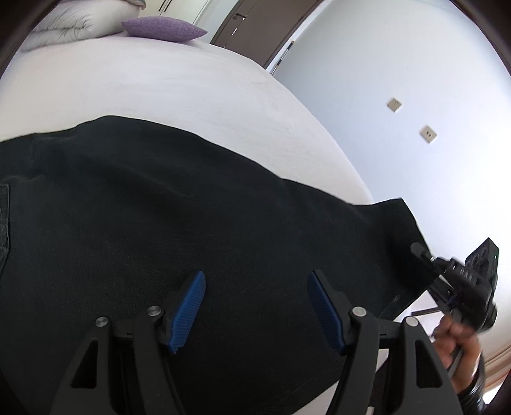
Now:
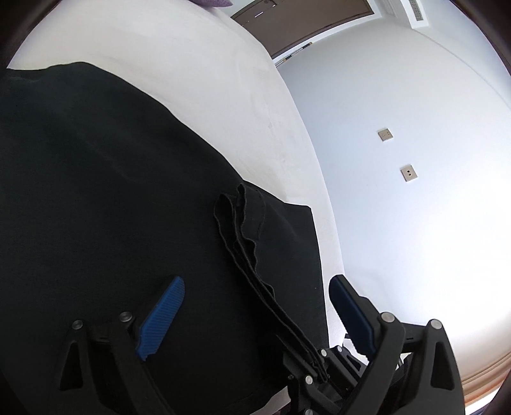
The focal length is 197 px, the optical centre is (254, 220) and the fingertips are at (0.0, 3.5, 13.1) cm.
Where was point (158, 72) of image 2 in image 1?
[171, 108]
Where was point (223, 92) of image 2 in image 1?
[234, 111]
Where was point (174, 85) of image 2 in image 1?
[190, 115]
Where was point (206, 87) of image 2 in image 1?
[217, 110]
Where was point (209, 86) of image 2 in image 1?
[220, 109]
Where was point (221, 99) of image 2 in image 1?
[234, 117]
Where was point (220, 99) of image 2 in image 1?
[233, 117]
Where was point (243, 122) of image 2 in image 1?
[260, 132]
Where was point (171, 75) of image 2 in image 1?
[183, 108]
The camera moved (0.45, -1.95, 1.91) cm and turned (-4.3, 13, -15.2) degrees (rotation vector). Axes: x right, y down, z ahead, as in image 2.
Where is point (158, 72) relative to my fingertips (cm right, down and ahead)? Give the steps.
In image 1: (171, 108)
Lens distortion: too large to triangulate
Depth: about 15.2 cm
Right of the camera: about -10.7 cm
Down from the camera: about -16.4 cm
From the fingertips = (right, down, depth) - fingertips = (-10.7, -16.4, 15.2) - (0.0, 3.5, 13.1) = (-10.7, -19.9, 2.1) cm
Between the fingers? no
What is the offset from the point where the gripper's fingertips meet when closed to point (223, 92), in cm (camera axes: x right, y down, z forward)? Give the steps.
In image 1: (234, 111)
Lens distortion: too large to triangulate
Depth: about 24.4 cm
Right of the camera: about -4.6 cm
Down from the camera: about -18.9 cm
From the fingertips = (right, down, depth) - fingertips = (-4.6, -18.9, 24.4) - (0.0, 3.5, 13.1) = (-4.6, -22.4, 11.3) cm
Between the fingers? no
